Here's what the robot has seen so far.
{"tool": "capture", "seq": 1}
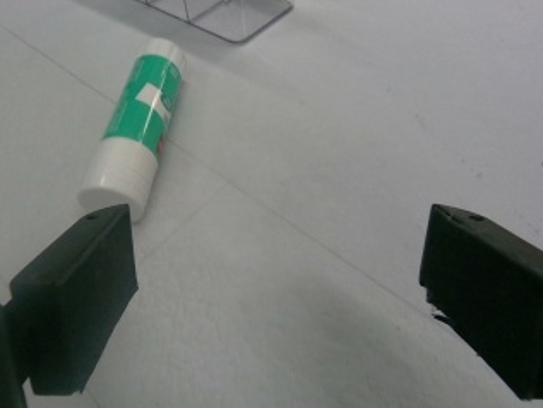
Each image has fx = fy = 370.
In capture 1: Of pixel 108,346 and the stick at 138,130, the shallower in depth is pixel 108,346.
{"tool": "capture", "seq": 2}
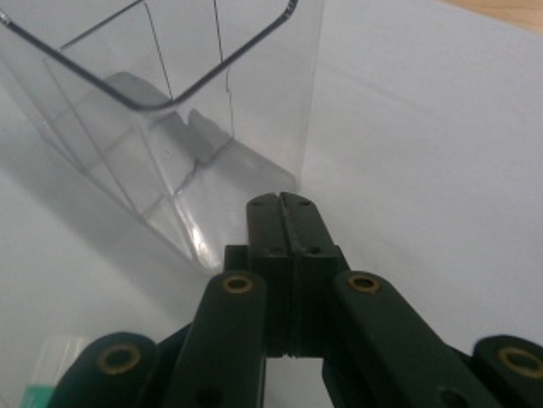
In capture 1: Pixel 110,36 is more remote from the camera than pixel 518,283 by 16.3 cm.
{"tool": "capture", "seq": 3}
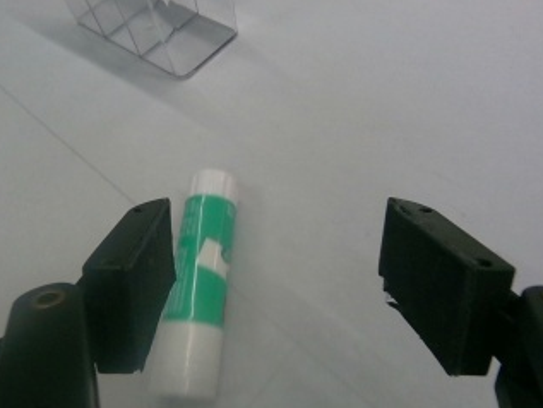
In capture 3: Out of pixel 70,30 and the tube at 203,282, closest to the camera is the tube at 203,282.
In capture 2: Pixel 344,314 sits 6.7 cm from the camera.
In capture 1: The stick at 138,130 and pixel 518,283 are 13.5 cm apart.
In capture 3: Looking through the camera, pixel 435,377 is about 15.0 cm away.
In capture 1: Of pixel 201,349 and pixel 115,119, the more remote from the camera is pixel 115,119.
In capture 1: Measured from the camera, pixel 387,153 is 17.4 cm away.
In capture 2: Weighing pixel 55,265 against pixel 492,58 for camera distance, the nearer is pixel 55,265.
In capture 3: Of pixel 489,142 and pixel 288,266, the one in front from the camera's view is pixel 288,266.
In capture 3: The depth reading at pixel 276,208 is 19.0 cm.
